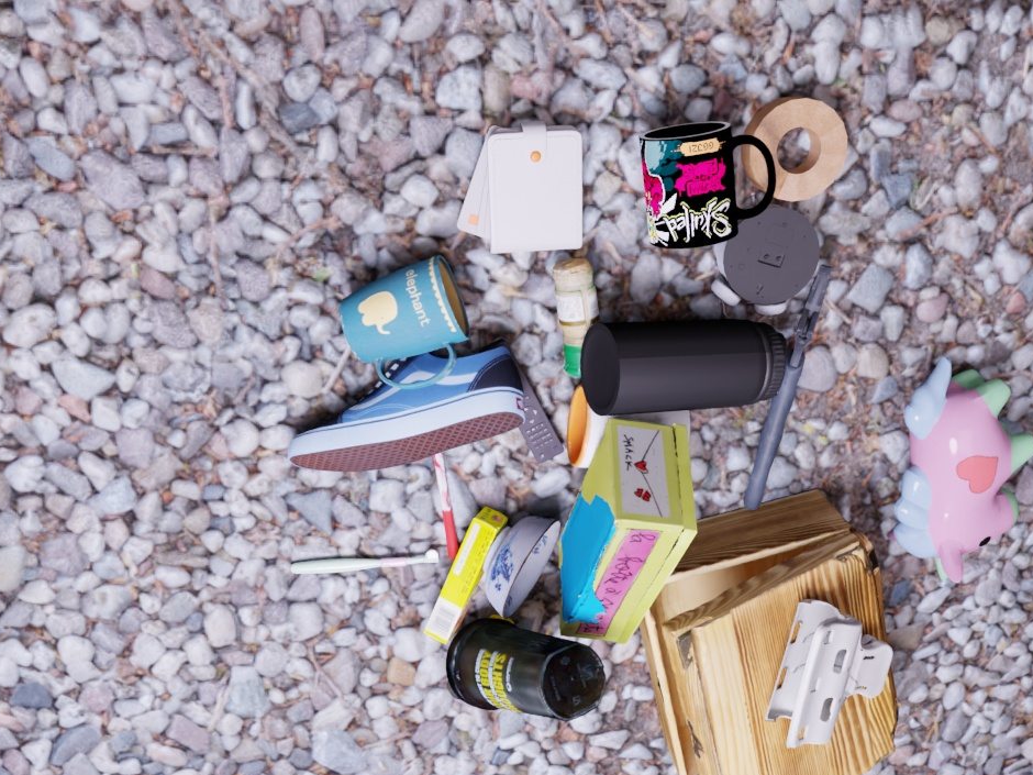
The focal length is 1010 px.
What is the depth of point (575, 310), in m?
0.95
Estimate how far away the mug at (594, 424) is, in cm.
100.2
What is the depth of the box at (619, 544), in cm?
96.3
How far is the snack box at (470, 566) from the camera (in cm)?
106.1
